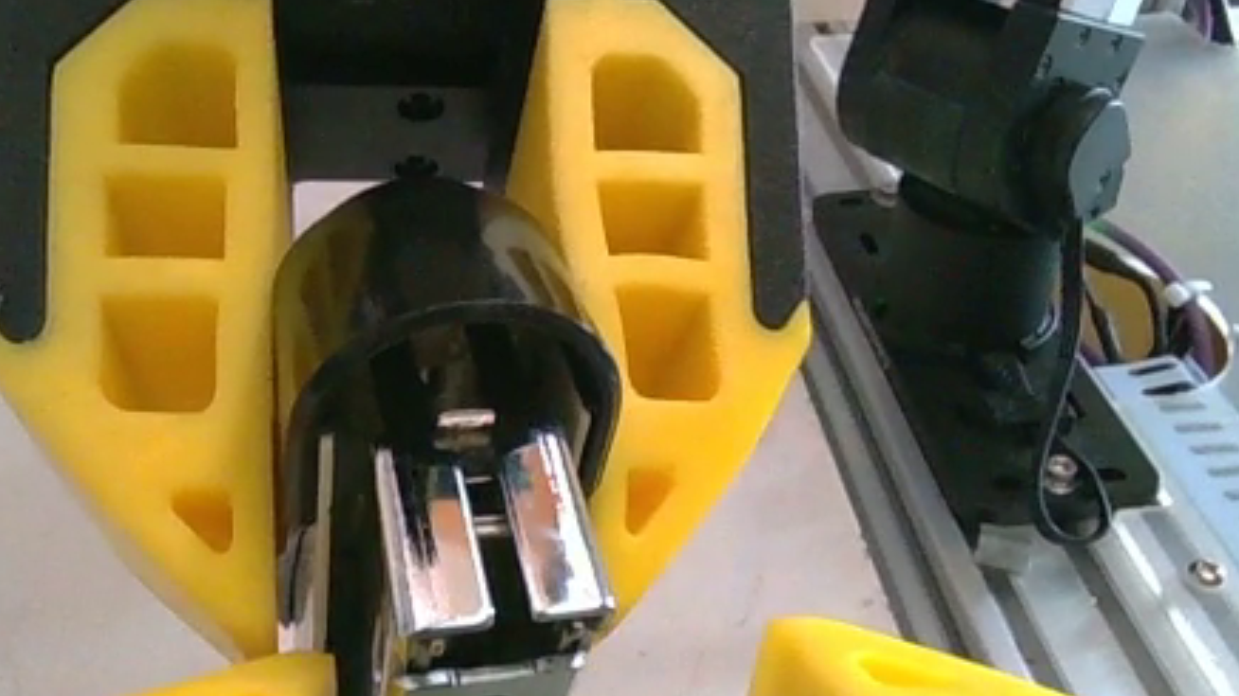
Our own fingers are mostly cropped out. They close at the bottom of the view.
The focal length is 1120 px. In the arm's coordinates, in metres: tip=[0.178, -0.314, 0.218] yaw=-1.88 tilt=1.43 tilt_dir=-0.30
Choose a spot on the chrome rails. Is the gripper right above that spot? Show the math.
Chrome rails: pixel (475, 546)
Where the gripper would land: (549, 692)
Gap right in the image ≈ -0.004 m
Gap up in the image ≈ -0.004 m
Image right, in the arm's axes = (cos(yaw), sin(yaw)) = (cos(-1.88), sin(-1.88)) = (-0.304, -0.953)
Image up, in the arm's axes = (-sin(yaw), cos(yaw)) = (0.953, -0.304)
Move = gap right × image right + gap up × image up = -0.004 × (-0.304, -0.953) + (-0.004) × (0.953, -0.304) = (-0.003, 0.005) m
Target = tip + move = (0.178, -0.314) + (-0.003, 0.005) = (0.175, -0.309) m
Length of the move = √((-0.003)² + 0.005²) = 0.006 m
Lined up (within 0.02 m)? 0.006 < 0.02, so yes
